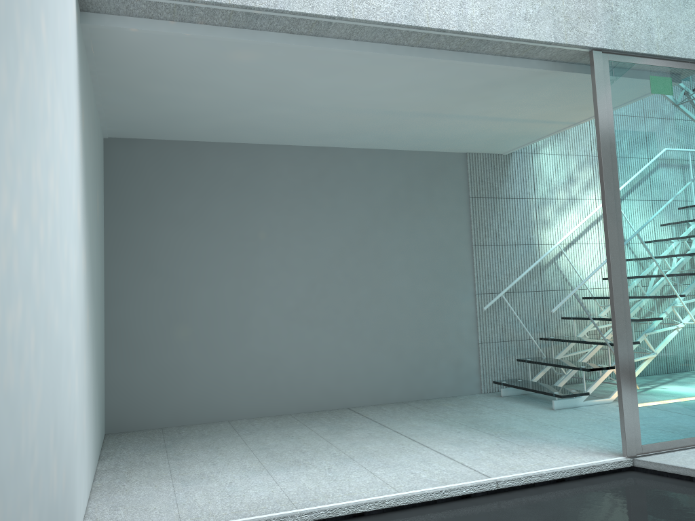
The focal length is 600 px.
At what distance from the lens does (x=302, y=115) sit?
3.86 meters

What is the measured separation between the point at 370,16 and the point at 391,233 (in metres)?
2.33

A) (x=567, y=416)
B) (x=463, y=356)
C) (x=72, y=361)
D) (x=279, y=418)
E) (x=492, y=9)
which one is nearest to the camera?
(x=72, y=361)

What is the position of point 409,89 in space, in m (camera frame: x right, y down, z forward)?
(0.36, -0.86, 3.45)

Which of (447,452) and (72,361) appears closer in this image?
(72,361)

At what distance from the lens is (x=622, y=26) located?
315 cm

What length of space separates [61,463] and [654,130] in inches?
122

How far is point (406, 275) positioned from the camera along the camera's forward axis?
4796 millimetres

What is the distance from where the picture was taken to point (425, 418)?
13.2 ft

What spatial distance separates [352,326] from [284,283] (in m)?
0.63

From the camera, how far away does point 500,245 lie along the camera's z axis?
510cm

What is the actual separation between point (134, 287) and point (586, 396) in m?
3.23

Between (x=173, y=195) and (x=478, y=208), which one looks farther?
(x=478, y=208)

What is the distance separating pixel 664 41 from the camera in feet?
10.6

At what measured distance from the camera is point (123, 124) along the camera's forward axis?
3.88 metres

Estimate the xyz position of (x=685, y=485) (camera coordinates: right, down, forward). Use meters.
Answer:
(1.49, 1.08, 2.65)

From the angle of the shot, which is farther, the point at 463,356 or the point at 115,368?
the point at 463,356

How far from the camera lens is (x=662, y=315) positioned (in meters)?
3.07

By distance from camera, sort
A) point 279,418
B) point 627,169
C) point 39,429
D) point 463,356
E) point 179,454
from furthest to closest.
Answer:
point 463,356 → point 279,418 → point 179,454 → point 627,169 → point 39,429

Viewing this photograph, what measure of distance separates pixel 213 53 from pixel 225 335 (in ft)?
7.02

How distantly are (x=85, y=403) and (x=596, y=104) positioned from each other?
280 centimetres

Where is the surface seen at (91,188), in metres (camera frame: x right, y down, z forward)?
(-1.29, -0.26, 3.03)

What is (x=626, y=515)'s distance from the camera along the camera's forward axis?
2.34m
